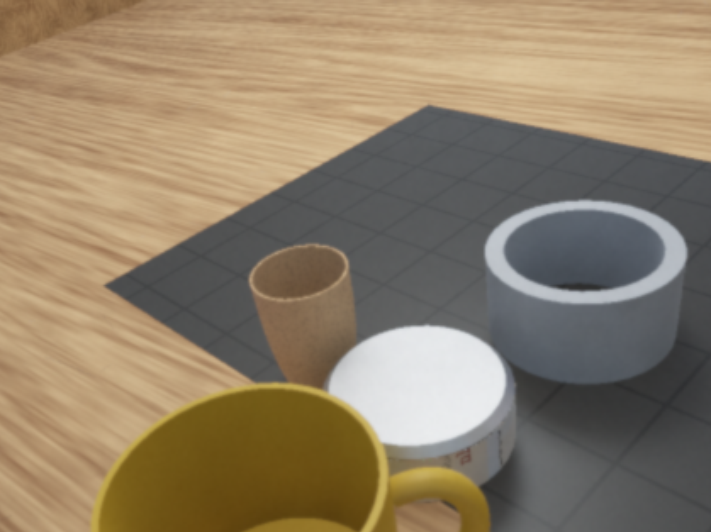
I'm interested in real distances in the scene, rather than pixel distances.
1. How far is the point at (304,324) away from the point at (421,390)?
6.4 centimeters
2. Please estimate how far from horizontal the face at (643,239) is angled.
90 deg
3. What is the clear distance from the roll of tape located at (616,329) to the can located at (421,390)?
2.3 centimeters
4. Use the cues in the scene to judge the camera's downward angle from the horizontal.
32 deg
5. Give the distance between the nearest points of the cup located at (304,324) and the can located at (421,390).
0.7 centimeters
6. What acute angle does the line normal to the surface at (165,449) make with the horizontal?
1 deg
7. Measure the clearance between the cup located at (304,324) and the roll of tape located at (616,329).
6.8 centimeters
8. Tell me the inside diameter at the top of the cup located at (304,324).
4.6 centimeters
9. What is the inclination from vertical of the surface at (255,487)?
1 deg
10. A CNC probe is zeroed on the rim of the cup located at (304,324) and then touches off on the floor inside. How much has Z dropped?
6.1 centimeters
